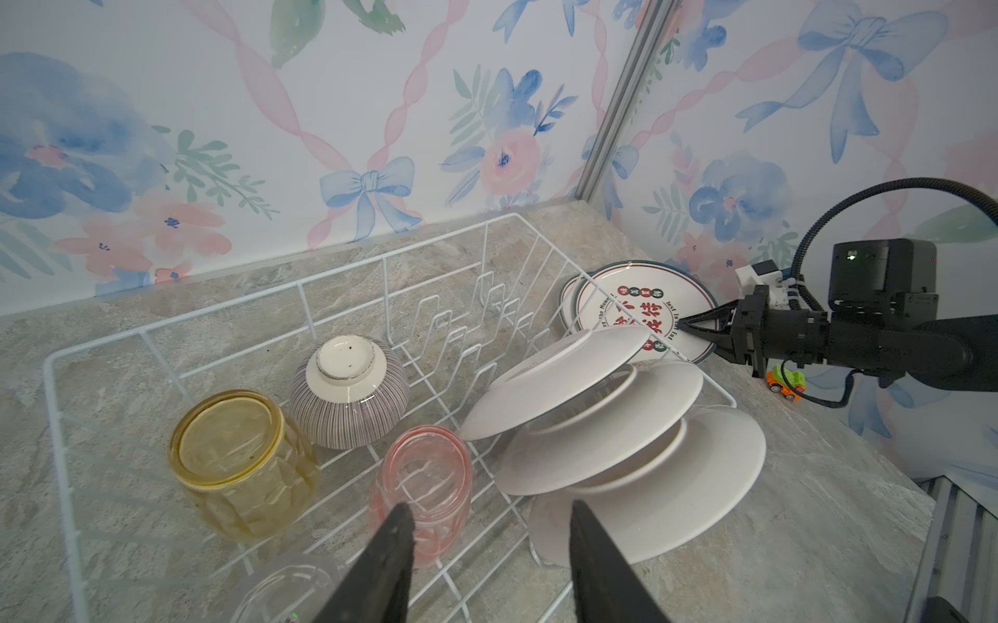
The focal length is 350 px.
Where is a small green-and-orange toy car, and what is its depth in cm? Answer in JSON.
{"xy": [781, 383], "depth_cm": 52.1}
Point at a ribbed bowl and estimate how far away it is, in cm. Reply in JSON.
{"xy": [338, 424], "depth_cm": 30.8}
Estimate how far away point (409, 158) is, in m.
0.535
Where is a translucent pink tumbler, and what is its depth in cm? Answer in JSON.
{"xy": [424, 476], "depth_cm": 24.1}
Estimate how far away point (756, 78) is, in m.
0.536
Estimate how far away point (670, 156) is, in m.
0.668
